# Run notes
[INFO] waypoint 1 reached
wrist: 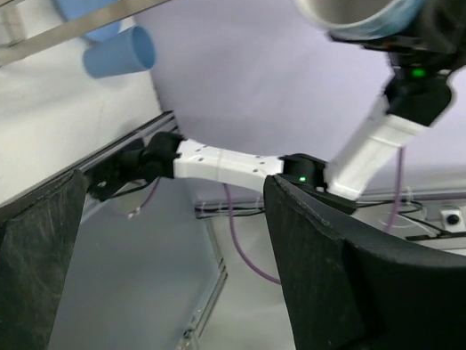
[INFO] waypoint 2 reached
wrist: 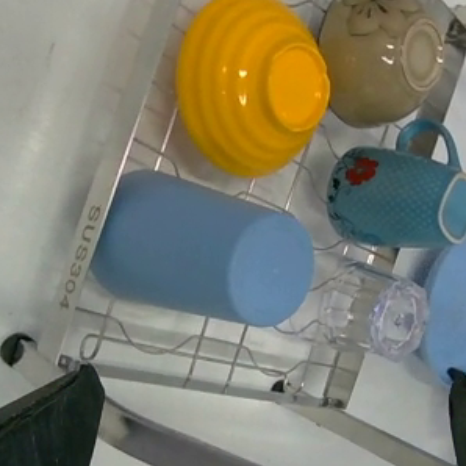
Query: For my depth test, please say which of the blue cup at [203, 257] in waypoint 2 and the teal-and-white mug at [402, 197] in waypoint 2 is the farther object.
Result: I think the teal-and-white mug.
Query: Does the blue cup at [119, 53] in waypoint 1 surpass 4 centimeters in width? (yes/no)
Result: yes
